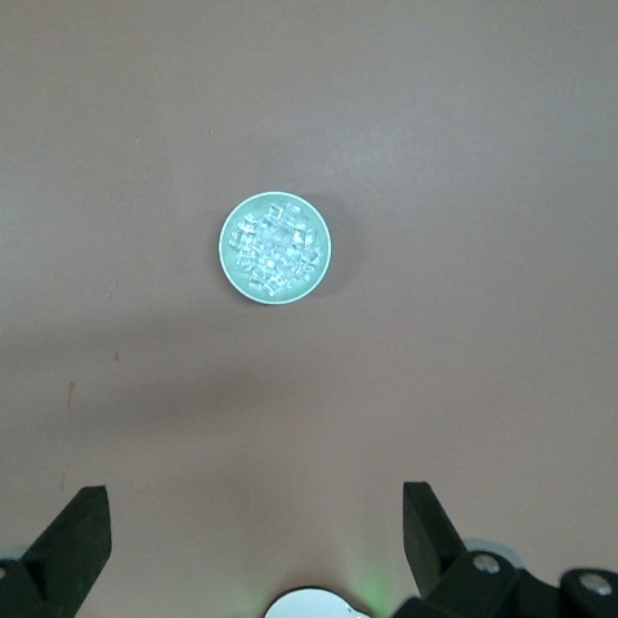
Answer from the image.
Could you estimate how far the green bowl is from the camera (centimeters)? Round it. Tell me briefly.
Approximately 61cm.
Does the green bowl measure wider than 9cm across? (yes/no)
Yes.
